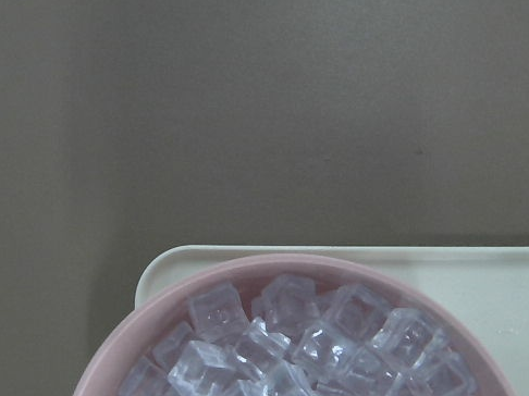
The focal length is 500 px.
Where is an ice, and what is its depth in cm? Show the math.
Pixel: (217, 312)
Opposite edges: (193, 322), (241, 304)
Size in the image = √((241 - 193)² + (322 - 304)²) = 51 px
Actual size ≈ 2.6 cm
Distance = focal length · actual size / size in the image = 500 · 2.6 / 51 = 25.5 cm
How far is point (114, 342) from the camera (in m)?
0.22
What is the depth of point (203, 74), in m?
0.32
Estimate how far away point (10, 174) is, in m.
0.33
